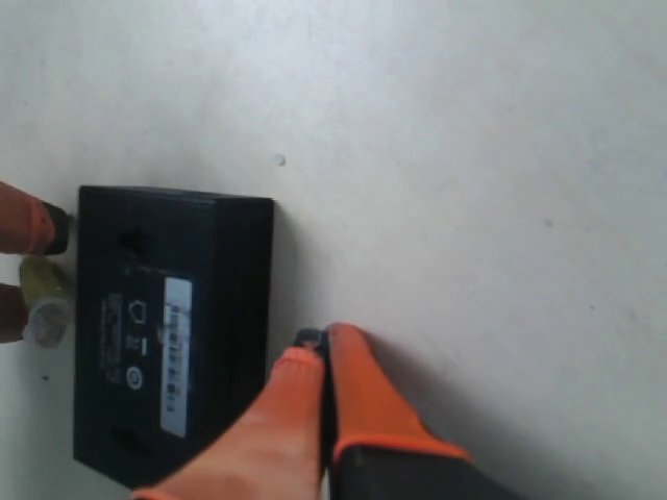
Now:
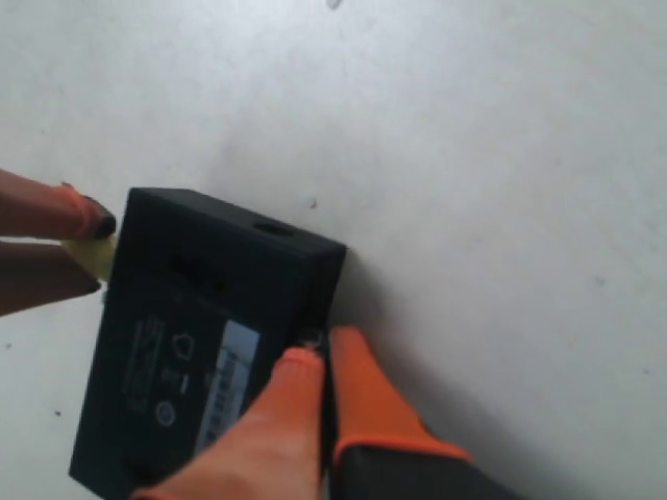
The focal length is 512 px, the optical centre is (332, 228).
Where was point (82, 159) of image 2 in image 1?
[63, 130]
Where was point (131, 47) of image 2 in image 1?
[108, 16]
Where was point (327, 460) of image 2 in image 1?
on the gripper
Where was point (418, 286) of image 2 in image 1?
[381, 236]
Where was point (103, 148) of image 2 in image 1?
[83, 117]
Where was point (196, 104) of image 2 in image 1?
[170, 69]
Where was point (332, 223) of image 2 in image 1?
[300, 179]
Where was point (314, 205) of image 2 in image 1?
[283, 162]
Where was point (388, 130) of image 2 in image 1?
[351, 86]
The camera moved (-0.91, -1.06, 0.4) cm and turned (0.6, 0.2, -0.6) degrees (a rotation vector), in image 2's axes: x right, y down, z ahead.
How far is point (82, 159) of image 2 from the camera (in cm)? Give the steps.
Match in image 1: (63, 130)
Lens distortion: small
Corrected for the turn = (63, 130) rotated by (-0.6, -0.2, 0.6) degrees = (62, 133)
Disparity in y = 133 - 159 = -26 px
Pixels from centre = 133 - 228 = -95 px
Depth = (focal length × move down - pixels from centre × move ahead) / disparity = (512 × (-1.06) - (-95) × 0.4) / (-26) = (-542.72 - (-38)) / (-26) = -504.72 / (-26) = 19.4 cm
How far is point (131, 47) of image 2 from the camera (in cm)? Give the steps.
Match in image 1: (108, 16)
Lens distortion: small
Corrected for the turn = (108, 16) rotated by (-0.6, -0.2, 0.6) degrees = (109, 20)
Disparity in y = 20 - 47 = -27 px
Pixels from centre = 20 - 228 = -208 px
Depth = (focal length × move down - pixels from centre × move ahead) / disparity = (512 × (-1.06) - (-208) × 0.4) / (-27) = (-542.72 - (-83.2)) / (-27) = -459.52 / (-27) = 17.0 cm
